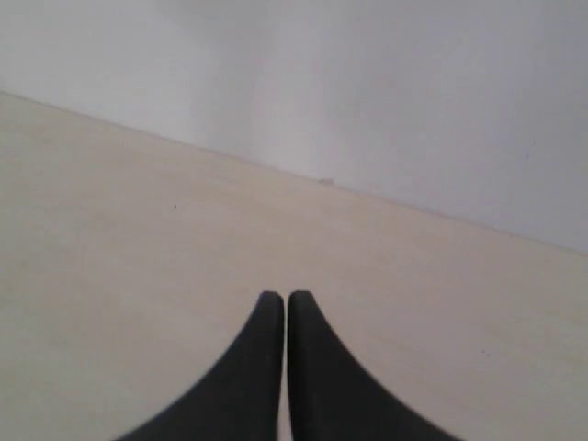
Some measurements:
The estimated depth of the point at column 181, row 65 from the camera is 61.1 cm.
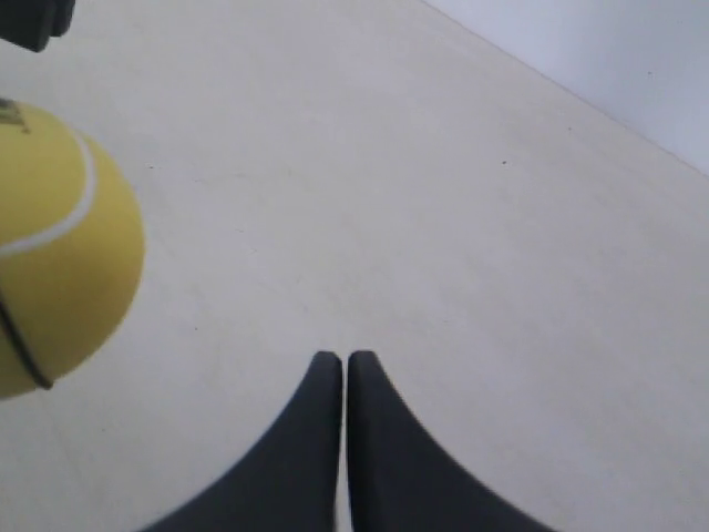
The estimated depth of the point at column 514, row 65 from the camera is 53.2 cm.
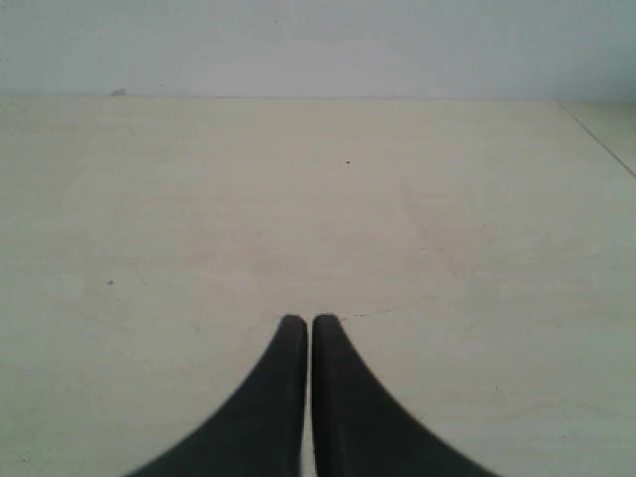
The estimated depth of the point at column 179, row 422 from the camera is 27.9 cm.
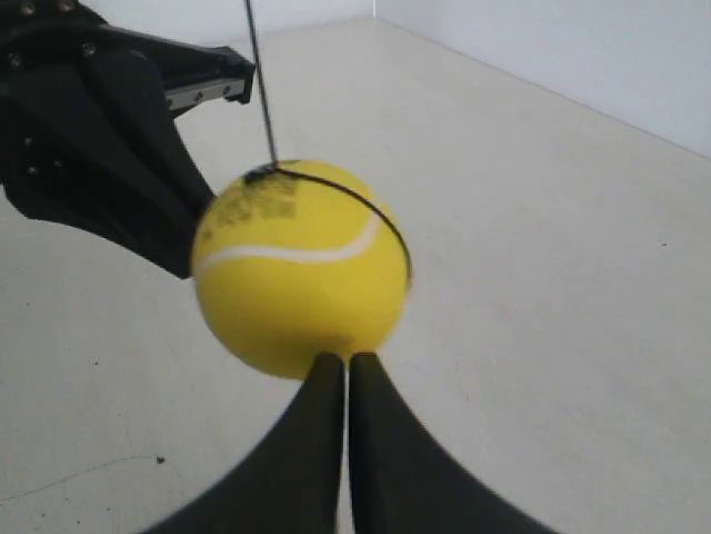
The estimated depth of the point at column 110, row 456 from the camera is 26.1 cm.
